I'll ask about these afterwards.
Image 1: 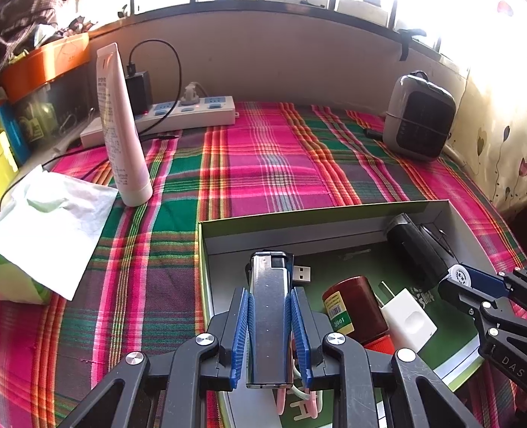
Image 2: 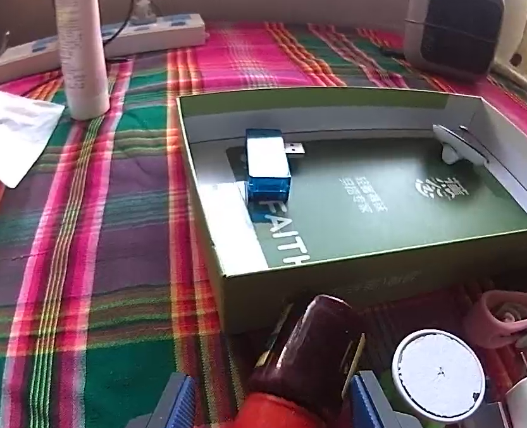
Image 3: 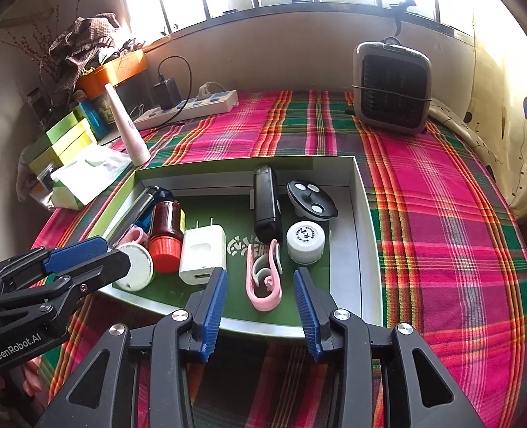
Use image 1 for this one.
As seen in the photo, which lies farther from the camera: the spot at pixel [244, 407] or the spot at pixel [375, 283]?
spot at pixel [375, 283]
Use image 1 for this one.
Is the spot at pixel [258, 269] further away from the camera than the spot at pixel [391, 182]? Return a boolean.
false
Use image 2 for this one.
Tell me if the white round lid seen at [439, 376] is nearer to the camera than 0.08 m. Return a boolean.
false
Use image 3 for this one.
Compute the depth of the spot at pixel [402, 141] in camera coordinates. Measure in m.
0.252
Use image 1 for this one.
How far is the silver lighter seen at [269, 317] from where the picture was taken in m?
0.110
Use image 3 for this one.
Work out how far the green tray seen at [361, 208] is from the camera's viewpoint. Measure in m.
0.153
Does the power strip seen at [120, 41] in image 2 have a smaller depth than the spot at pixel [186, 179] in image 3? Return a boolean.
false
